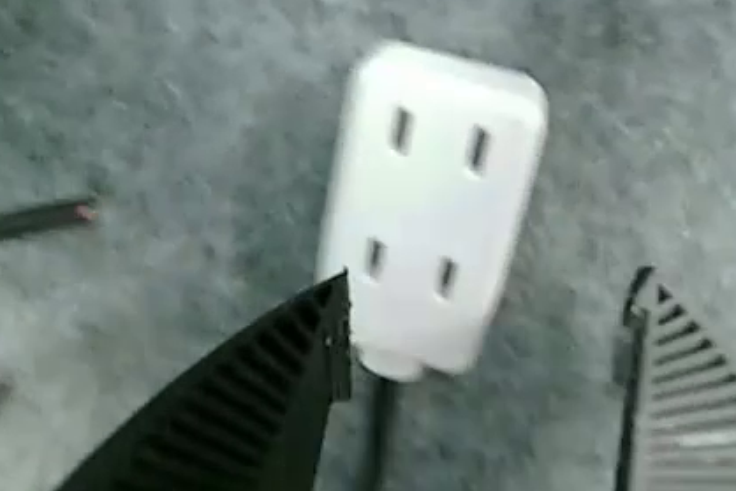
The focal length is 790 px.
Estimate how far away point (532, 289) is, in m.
0.14
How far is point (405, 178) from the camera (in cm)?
12.2
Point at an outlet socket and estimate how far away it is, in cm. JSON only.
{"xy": [434, 203], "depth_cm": 12.2}
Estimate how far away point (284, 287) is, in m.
0.15
